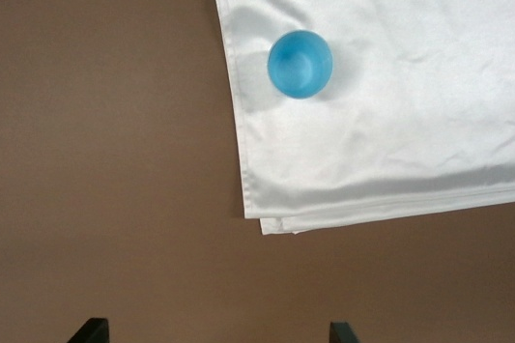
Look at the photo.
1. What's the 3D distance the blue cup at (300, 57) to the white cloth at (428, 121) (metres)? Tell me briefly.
Between the blue cup at (300, 57) and the white cloth at (428, 121), the distance is 0.211 metres.
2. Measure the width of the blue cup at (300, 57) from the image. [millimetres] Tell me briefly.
The blue cup at (300, 57) is approximately 75 millimetres in width.
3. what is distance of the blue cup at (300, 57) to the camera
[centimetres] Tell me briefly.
The z-distance from the camera to the blue cup at (300, 57) is 44.1 centimetres.
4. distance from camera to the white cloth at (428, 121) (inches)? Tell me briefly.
From the viewpoint of this photo, the white cloth at (428, 121) is 20.2 inches away.
